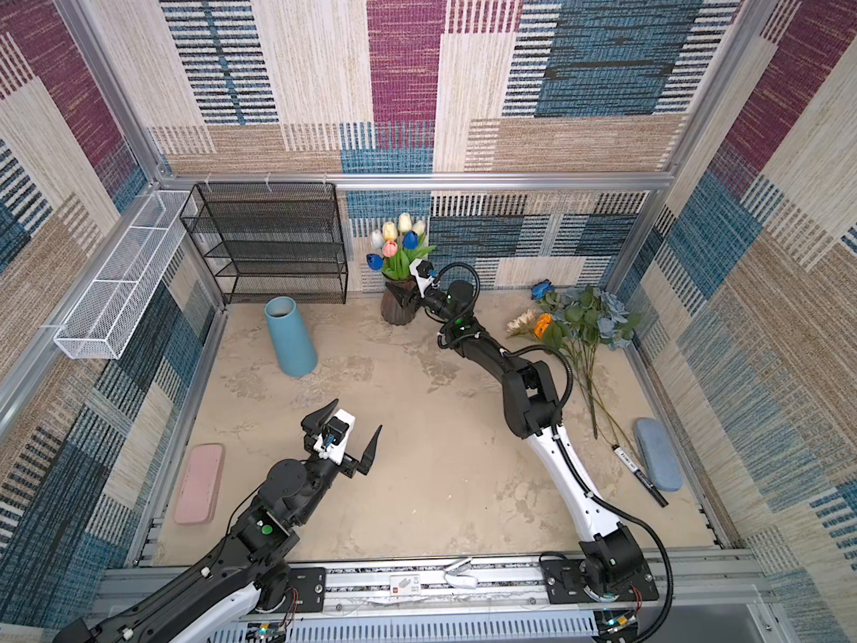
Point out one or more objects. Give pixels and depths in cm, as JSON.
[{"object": "teal cylindrical vase", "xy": [292, 342], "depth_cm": 96.6}, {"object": "white wire mesh basket", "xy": [156, 232], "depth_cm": 89.5}, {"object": "black wire mesh shelf", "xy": [260, 243], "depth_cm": 113.0}]
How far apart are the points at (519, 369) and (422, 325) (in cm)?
41.0
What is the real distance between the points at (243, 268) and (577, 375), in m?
0.952
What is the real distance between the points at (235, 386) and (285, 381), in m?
0.124
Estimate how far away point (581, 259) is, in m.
1.212
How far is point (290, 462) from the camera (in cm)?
59.7
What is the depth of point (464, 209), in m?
1.072
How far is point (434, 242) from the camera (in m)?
1.149
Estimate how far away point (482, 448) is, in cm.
93.0
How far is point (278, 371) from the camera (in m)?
1.053
